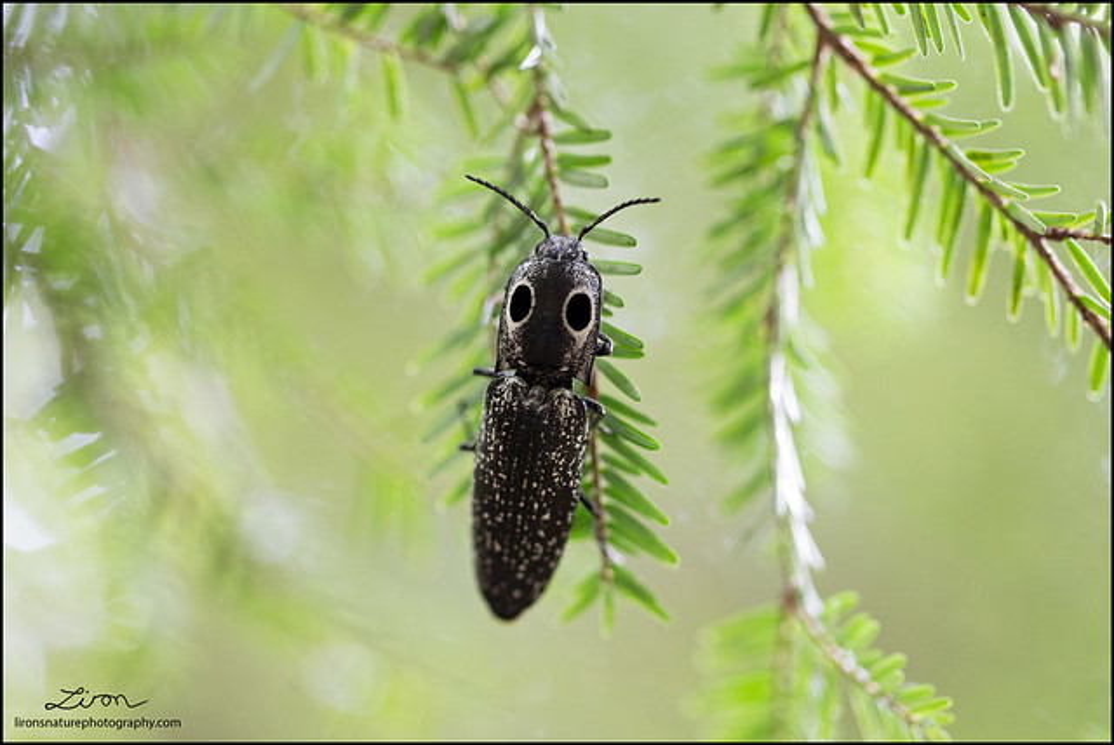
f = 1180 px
The surface at (65, 261) and the speckled beetle body located at (535, 416) sit about 2.1 inches from each other.
Between the surface at (610, 404) and the surface at (1106, 289), the distance is 1.7 inches.
Measured from the camera, the farther of the surface at (1106, 289) and the surface at (872, 308) is the surface at (872, 308).
The depth at the speckled beetle body located at (535, 416) is 4.4 inches.
In this image, the depth of the surface at (610, 404) is roughly 4.3 inches.
The surface at (65, 261) lies at roughly 4.8 inches from the camera.
